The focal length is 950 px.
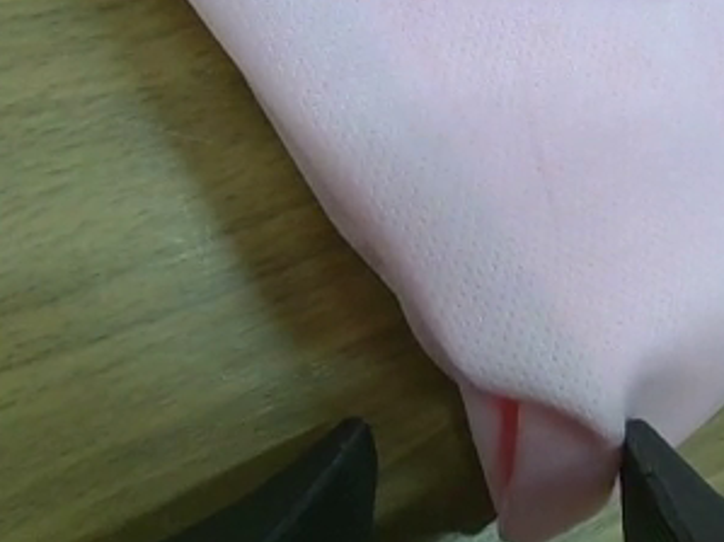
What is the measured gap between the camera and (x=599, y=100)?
0.163 m

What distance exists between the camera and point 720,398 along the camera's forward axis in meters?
0.171

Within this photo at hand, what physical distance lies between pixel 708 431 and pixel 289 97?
0.345ft

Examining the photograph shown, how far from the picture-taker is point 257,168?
15.4 centimetres

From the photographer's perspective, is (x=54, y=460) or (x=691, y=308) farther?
(x=691, y=308)

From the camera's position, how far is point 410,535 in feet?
0.511

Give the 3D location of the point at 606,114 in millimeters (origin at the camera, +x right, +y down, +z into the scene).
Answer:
(43, -27, 163)

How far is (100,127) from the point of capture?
146 mm

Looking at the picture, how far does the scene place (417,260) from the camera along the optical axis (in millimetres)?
143

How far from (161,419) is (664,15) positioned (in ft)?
0.371

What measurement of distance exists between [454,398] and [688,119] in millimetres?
68

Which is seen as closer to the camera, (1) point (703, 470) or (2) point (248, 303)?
(2) point (248, 303)

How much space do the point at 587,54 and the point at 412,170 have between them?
4.2 centimetres

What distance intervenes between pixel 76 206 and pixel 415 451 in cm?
6.4

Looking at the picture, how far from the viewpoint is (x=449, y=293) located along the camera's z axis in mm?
143

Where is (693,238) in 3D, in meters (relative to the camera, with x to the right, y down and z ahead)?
(0.060, -0.006, 0.165)

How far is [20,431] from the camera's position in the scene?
13.7cm

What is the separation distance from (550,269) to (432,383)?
2.8cm

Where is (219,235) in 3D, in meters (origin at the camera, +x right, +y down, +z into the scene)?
(-0.021, -0.005, 0.150)

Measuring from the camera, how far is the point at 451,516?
15.9 cm

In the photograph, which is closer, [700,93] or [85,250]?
[85,250]
